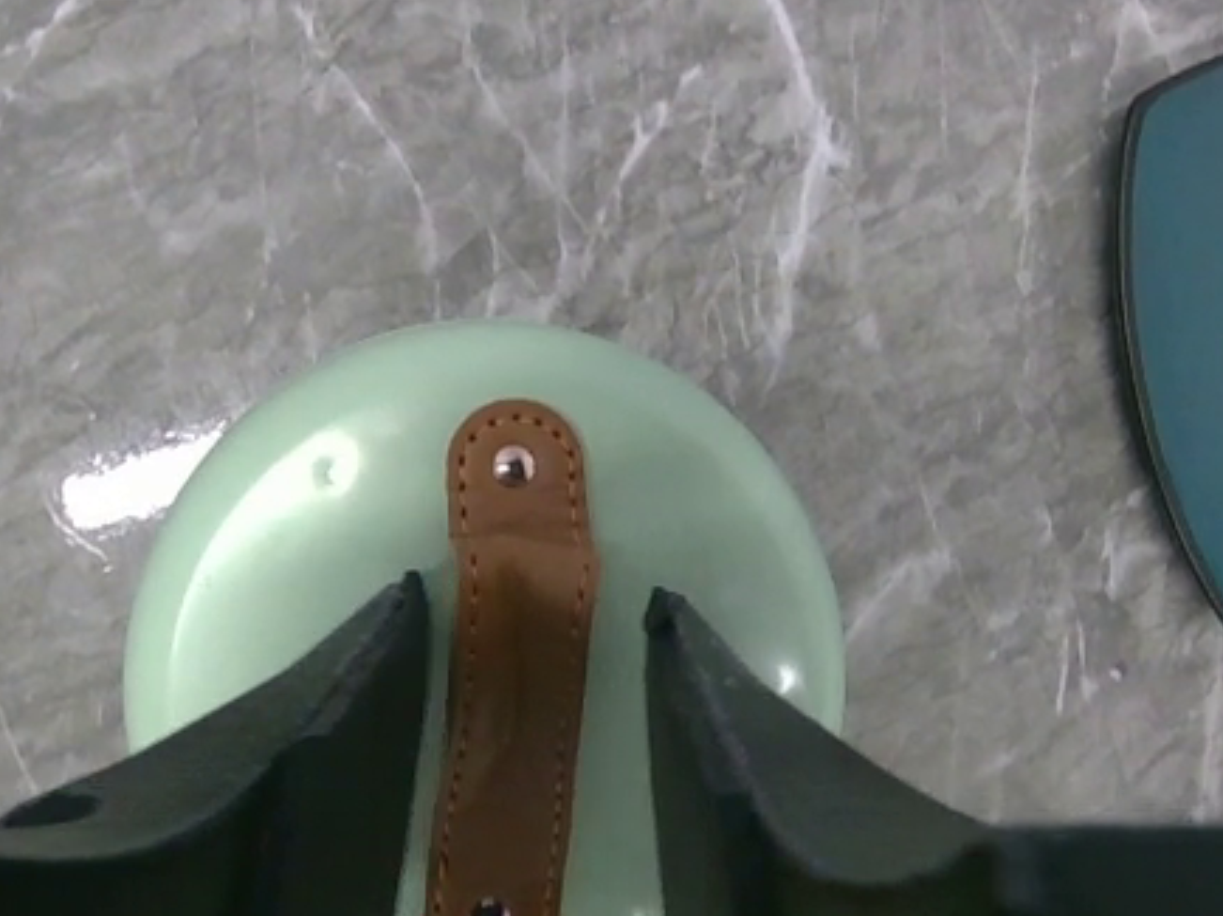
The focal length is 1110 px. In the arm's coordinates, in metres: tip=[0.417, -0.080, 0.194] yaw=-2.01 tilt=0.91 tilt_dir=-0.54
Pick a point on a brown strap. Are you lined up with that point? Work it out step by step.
Brown strap: at (517, 508)
Going straight down, the gripper lands at: (533, 609)
Offset right in the image ~ -0.002 m
Offset up in the image ~ 0.014 m
Image right, in the arm's axes = (cos(yaw), sin(yaw)) = (cos(-2.01), sin(-2.01)) = (-0.425, -0.905)
Image up, in the arm's axes = (-sin(yaw), cos(yaw)) = (0.905, -0.425)
Move = offset right * image right + offset up * image up = -0.002 * (-0.425, -0.905) + 0.014 * (0.905, -0.425) = (0.014, -0.004) m
New position = tip + move = (0.417, -0.080) + (0.014, -0.004) = (0.431, -0.084) m
Distance to move = sqrt(0.014**2 + (-0.004)**2) = 0.015 m
Lined up (within 0.02 m)? 0.015 < 0.02, so yes
